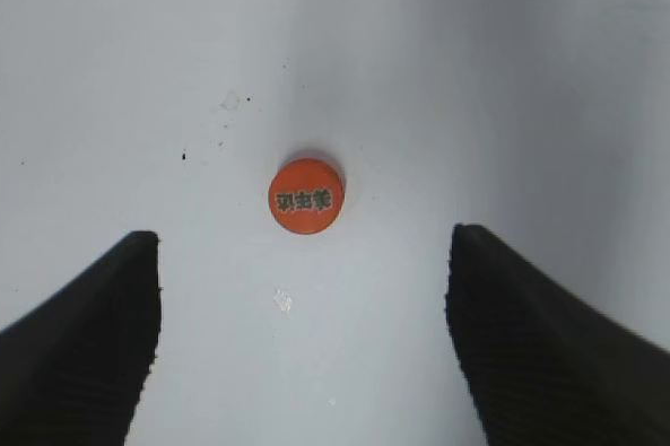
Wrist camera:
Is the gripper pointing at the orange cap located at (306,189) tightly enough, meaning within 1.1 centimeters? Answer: No.
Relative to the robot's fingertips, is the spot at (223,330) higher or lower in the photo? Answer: Lower.
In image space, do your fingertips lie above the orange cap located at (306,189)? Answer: No.
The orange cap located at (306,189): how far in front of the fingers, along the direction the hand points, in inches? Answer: About 3.4 inches.
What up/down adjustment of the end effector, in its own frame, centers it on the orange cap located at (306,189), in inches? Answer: 1.0 inches down.
